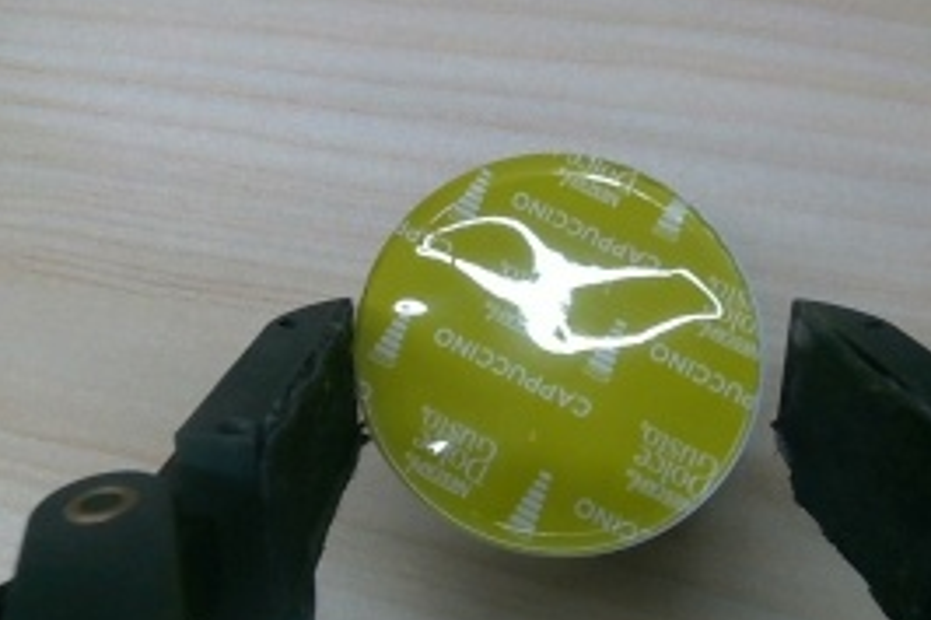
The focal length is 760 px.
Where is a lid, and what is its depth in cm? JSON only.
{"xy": [558, 334], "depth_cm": 8.3}
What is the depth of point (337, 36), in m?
0.153
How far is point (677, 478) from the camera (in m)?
0.080
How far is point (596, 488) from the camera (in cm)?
9.4
